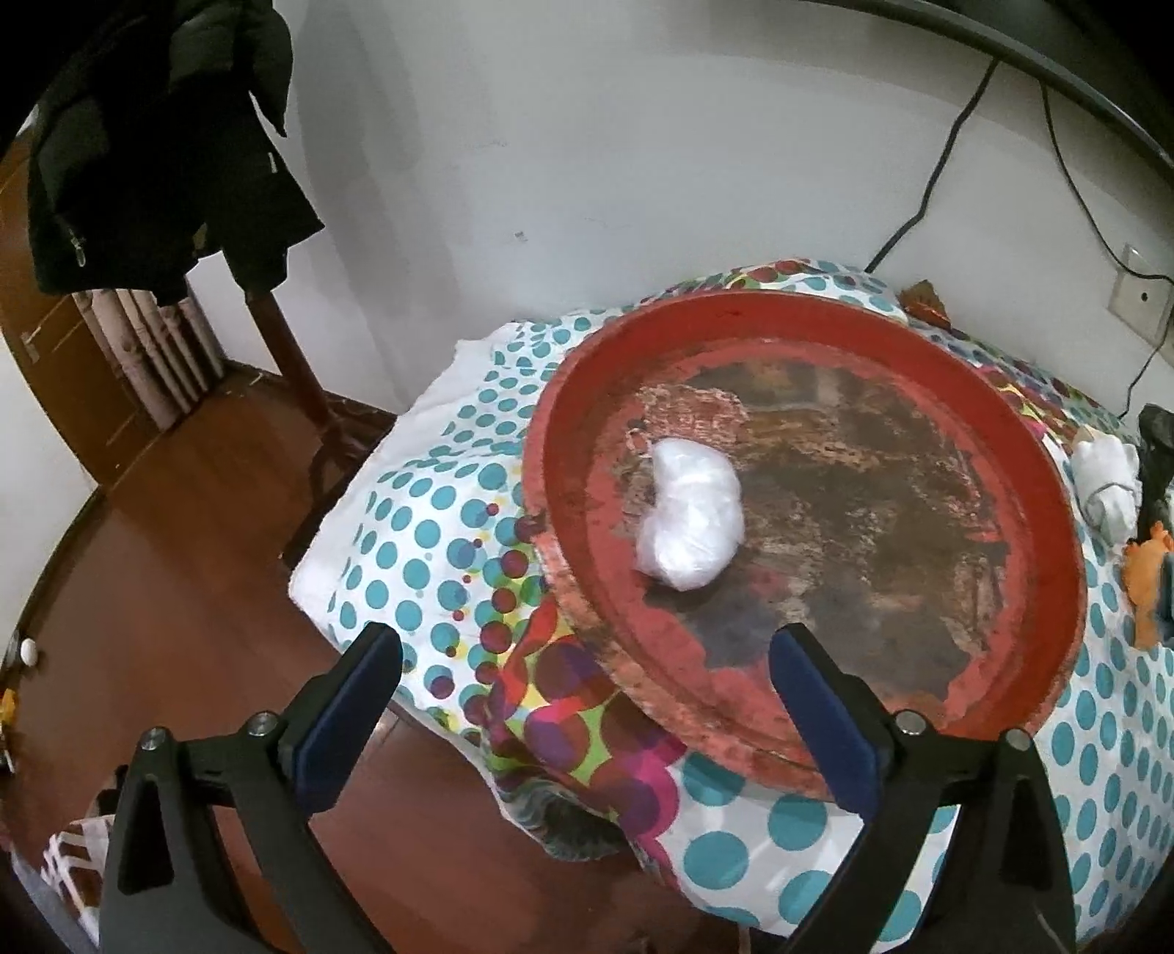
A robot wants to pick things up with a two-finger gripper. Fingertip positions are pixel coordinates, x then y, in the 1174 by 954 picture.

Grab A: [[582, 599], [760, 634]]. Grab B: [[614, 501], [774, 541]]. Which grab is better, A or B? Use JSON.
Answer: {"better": "B", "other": "slips"}

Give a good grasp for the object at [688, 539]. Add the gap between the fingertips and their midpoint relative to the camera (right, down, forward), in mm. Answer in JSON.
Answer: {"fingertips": [[619, 524], [763, 547]], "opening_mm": 67, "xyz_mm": [47, 17, 198]}

